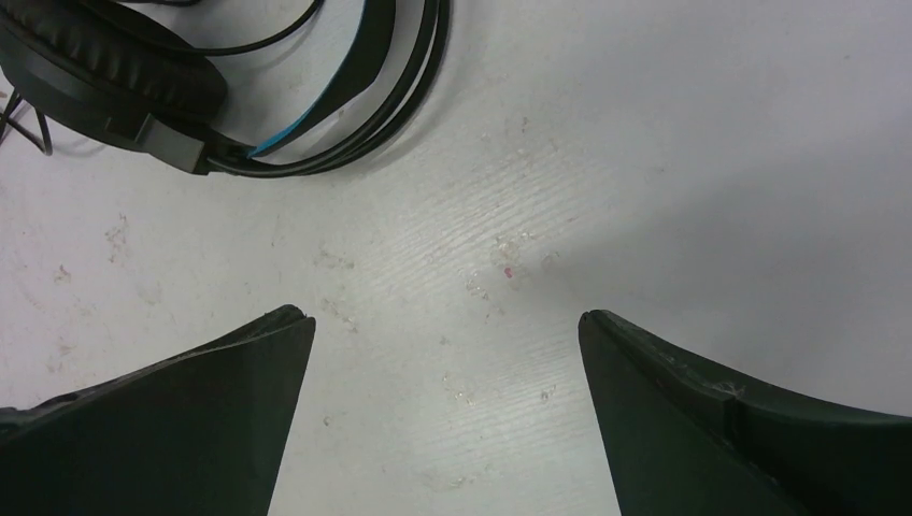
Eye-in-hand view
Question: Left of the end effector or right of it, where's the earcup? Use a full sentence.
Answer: With the gripper as reference, the earcup sits to the left.

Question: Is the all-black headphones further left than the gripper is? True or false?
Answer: true

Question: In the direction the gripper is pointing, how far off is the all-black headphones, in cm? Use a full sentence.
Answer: The all-black headphones lie ahead of the gripper tips, along the gripper axis, by 12.1 cm.

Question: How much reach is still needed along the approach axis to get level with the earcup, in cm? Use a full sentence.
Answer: Counting only the direction the gripper points, the earcup is ahead of the jaw tips by 13.1 cm.

